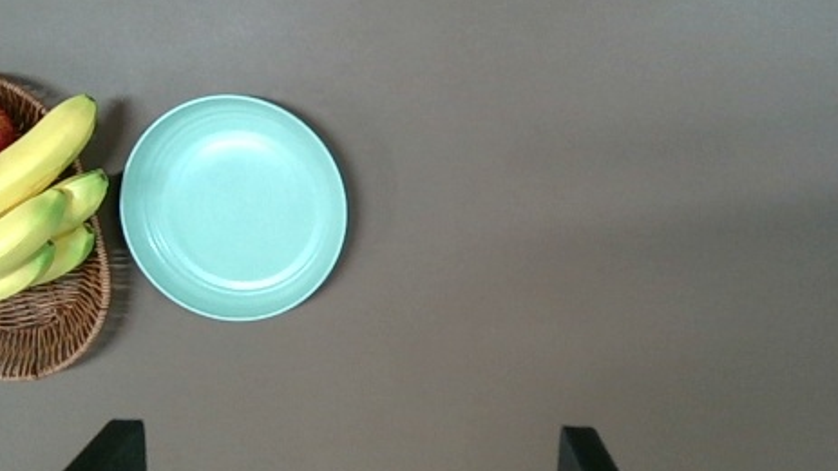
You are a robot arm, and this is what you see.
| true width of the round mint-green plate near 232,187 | 19.7 centimetres |
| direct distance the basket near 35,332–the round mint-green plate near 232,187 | 23.3 centimetres |
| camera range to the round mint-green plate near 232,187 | 62.1 centimetres |
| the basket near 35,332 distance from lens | 64.6 centimetres |
